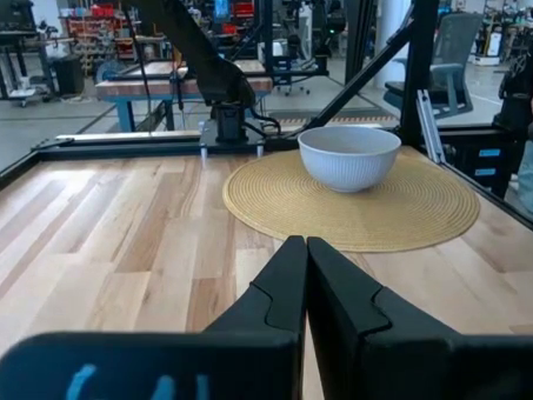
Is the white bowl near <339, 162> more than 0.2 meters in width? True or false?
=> false
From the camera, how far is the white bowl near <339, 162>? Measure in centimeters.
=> roughly 52.3 centimeters
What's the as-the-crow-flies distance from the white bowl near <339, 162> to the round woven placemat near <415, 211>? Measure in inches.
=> roughly 4.9 inches
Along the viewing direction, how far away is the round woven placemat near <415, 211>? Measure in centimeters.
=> roughly 52.1 centimeters
